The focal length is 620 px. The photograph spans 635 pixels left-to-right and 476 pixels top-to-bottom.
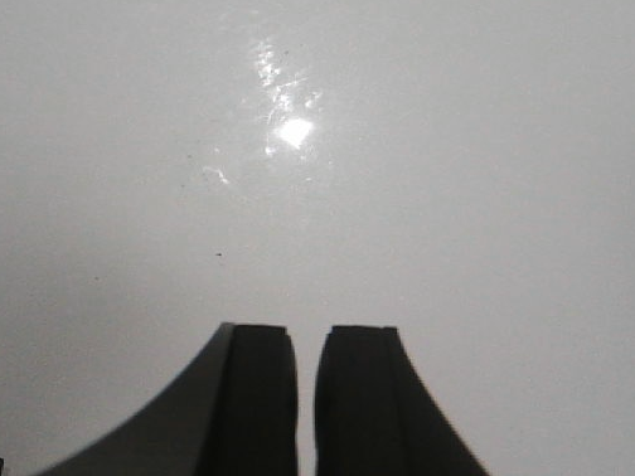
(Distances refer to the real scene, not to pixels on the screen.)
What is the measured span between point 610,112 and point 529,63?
0.06 m

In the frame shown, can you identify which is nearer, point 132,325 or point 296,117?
point 132,325

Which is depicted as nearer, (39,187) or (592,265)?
(592,265)

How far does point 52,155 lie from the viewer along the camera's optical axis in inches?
15.56

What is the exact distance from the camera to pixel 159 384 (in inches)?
13.55

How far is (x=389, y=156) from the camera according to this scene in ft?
1.28

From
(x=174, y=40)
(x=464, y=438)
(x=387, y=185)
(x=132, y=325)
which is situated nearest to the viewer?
(x=464, y=438)

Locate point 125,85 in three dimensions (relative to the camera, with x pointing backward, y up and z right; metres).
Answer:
(-0.412, 0.103, -0.129)

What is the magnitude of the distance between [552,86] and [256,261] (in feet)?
0.73

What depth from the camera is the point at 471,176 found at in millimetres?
383

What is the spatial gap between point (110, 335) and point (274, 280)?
98mm

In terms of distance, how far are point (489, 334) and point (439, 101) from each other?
15.3cm

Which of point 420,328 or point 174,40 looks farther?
point 174,40

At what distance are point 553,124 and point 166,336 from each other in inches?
10.69

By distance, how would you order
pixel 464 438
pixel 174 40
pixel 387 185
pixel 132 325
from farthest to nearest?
pixel 174 40, pixel 387 185, pixel 132 325, pixel 464 438

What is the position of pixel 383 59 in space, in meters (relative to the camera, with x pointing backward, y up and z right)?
(-0.414, 0.120, 0.044)

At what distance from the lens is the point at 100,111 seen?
0.41 m

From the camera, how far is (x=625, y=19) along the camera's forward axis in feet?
1.38

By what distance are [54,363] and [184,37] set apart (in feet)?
0.75

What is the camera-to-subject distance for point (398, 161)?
38.8cm

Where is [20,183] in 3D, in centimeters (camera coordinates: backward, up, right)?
(-38.9, 3.5, -18.7)

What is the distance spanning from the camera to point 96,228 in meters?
0.38

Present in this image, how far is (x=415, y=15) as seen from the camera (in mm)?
425
